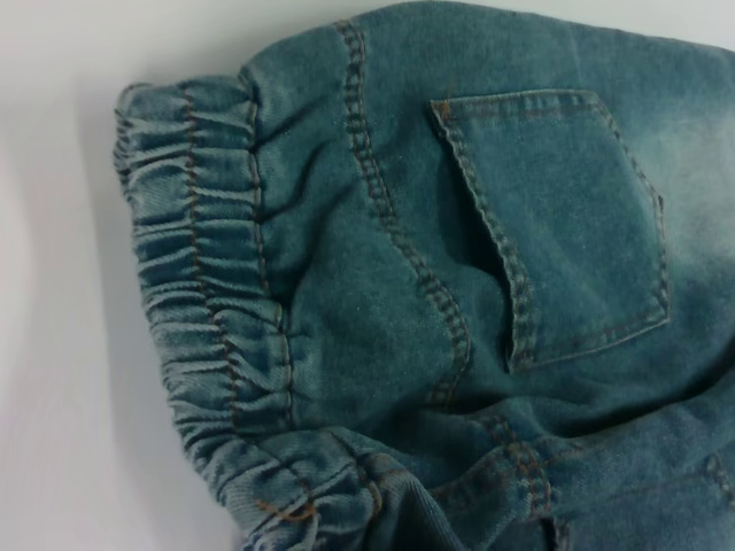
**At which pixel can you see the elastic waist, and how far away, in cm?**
(196, 264), 21.3 centimeters

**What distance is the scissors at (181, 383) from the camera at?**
I can't find the scissors in this picture.

